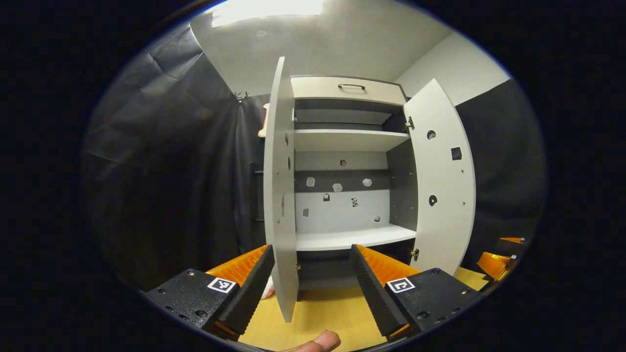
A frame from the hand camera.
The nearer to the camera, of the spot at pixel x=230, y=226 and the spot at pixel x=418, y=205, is the spot at pixel x=418, y=205.
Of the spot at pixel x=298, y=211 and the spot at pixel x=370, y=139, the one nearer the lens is the spot at pixel x=370, y=139.
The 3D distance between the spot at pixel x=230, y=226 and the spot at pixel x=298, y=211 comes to forty-five centimetres.
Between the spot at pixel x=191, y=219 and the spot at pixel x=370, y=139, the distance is eighty-three centimetres.
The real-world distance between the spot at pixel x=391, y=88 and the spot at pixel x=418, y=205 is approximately fifty-seven centimetres.
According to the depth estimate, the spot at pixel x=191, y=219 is forty-eight centimetres from the camera.
